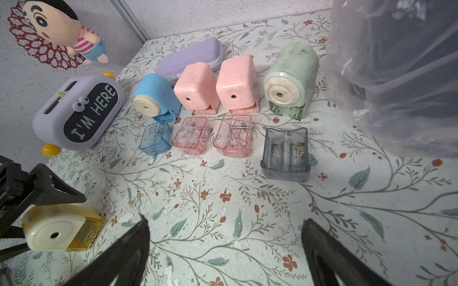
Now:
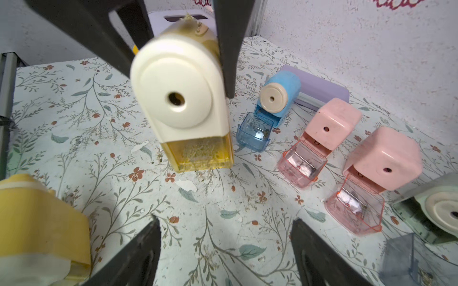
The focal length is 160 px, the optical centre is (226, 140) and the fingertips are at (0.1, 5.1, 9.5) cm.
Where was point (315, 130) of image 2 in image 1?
[186, 104]
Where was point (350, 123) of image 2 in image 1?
[194, 82]
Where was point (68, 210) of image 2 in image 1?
out of view
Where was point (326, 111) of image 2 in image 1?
[177, 87]
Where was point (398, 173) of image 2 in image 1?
[238, 94]
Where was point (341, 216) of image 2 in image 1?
[235, 150]
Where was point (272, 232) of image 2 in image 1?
[188, 203]
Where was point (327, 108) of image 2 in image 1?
[178, 84]
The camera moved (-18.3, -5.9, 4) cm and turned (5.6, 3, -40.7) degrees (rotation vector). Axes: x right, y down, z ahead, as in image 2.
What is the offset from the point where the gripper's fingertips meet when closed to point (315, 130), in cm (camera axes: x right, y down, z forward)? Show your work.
Match in image 1: (186, 104)
Lens distortion: small
Corrected for the turn = (186, 104) rotated by (-5.6, -3, 40.7) degrees = (206, 99)
Shift in x = 206 - 315 = -109 px
Pixels from centre = 206 - 226 = -20 px
Depth = (focal length × move right - pixels from centre × move ahead) / shift = (160 × (-18.3) - (-20) × 4) / (-109) = (-2928 - (-80)) / (-109) = -2848 / (-109) = 26.1 cm
Right of the camera ≈ 14.4 cm
Down from the camera ≈ -1.5 cm
Offset = (right, down, depth) - fingertips = (14.4, -1.5, 26.1) - (0.1, 5.1, 9.5) = (14.3, -6.6, 16.6) cm
Between the fingers? no
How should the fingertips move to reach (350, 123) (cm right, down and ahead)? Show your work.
Match in image 1: (194, 82)
Lens distortion: small
Corrected for the turn = (194, 82) rotated by (-5.6, -3, 40.7) degrees = (226, 88)
Shift in x = 226 - 350 = -124 px
Pixels from centre = 226 - 226 = 0 px
Depth = (focal length × move right - pixels from centre × move ahead) / shift = (160 × (-18.3) - 0 × 4) / (-124) = (-2928 - 0) / (-124) = -2928 / (-124) = 23.6 cm
Right of the camera = (x - centre x) × depth / focal length = (350 - 226) × 23.6 / 160 = 18.3 cm
Down from the camera = (y - centre y) × depth / focal length = (123 - 140) × 23.6 / 160 = -2.5 cm
Offset = (right, down, depth) - fingertips = (18.3, -2.5, 23.6) - (0.1, 5.1, 9.5) = (18.2, -7.6, 14.1) cm
Between the fingers? no
